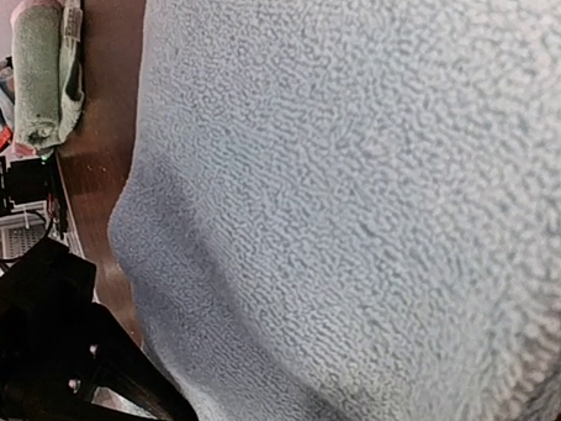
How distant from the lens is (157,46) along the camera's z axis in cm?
14.5

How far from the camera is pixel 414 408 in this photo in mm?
75

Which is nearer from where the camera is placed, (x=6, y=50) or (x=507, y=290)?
(x=507, y=290)

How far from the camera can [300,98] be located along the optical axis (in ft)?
0.304

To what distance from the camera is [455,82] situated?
0.202 feet

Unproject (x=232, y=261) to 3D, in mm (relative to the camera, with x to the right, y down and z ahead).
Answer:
(-14, 14, 118)

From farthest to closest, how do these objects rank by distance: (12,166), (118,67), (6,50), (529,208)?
1. (6,50)
2. (12,166)
3. (118,67)
4. (529,208)

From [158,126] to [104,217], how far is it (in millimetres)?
173

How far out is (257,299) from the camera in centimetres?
10.9

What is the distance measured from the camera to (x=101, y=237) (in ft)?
1.009

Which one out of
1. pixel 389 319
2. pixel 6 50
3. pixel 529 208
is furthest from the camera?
pixel 6 50

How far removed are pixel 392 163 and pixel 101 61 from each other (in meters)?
0.249

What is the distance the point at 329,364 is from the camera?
0.088 metres

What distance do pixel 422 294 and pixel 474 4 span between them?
2.01 inches

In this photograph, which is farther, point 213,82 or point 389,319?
point 213,82

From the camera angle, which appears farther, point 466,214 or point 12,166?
point 12,166

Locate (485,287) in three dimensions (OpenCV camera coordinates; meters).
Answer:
(0.033, 0.012, 0.061)

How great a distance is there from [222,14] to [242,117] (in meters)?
0.033

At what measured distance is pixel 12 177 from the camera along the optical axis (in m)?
0.498

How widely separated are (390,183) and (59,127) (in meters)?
0.372

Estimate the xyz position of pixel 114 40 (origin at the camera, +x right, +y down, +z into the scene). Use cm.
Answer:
(-10.2, -10.4, 22.8)

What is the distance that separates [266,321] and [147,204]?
80 mm

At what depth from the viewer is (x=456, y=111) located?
0.062 meters
